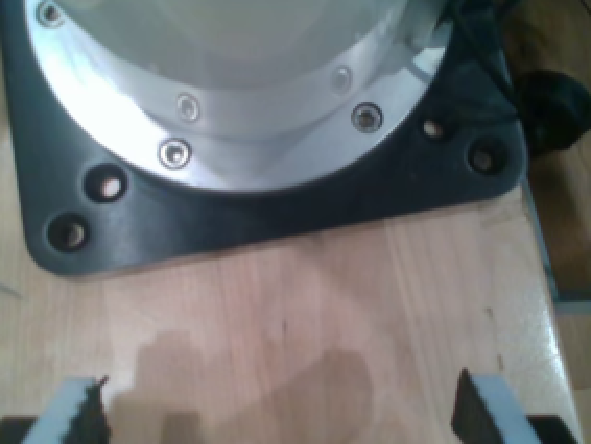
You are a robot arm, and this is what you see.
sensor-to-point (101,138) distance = 16.6 cm
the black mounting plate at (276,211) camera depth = 17.4 cm
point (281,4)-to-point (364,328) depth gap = 6.4 cm
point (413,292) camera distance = 17.5 cm
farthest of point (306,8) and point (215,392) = Point (215,392)
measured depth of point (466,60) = 18.1 cm
